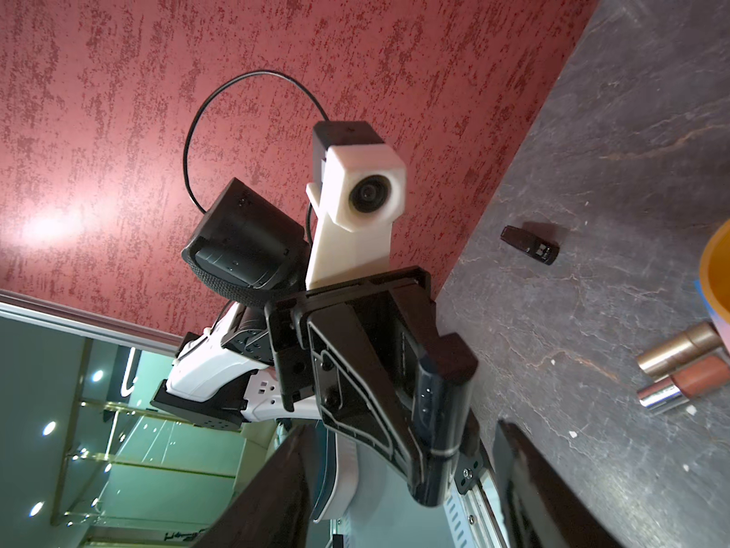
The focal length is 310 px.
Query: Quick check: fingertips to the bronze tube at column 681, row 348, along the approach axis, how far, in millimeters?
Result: About 153 mm.
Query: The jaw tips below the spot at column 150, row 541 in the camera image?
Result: No.
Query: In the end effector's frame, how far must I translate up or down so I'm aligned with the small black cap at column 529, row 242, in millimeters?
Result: Down: 81 mm.
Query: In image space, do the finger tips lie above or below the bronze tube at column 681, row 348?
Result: Below.
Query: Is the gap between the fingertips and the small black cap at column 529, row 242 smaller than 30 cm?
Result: No.
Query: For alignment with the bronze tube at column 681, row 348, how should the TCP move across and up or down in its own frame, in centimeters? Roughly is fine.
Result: Right: 25 cm, then down: 9 cm.
